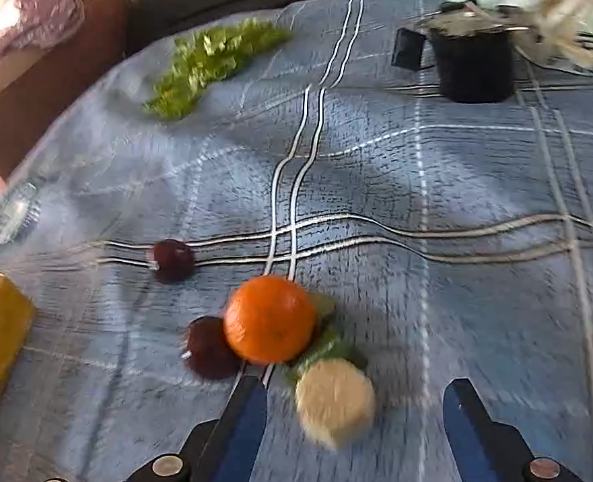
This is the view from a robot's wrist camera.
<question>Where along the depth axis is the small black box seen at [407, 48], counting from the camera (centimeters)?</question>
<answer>28.6 cm.</answer>
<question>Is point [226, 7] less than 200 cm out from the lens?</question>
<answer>Yes.</answer>
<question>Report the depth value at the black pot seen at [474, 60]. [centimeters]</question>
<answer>22.7 cm.</answer>
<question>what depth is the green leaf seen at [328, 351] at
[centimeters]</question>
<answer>15.7 cm.</answer>
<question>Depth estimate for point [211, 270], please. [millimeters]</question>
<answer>226 mm.</answer>
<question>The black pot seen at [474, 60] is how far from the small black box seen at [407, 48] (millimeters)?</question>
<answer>73 mm.</answer>
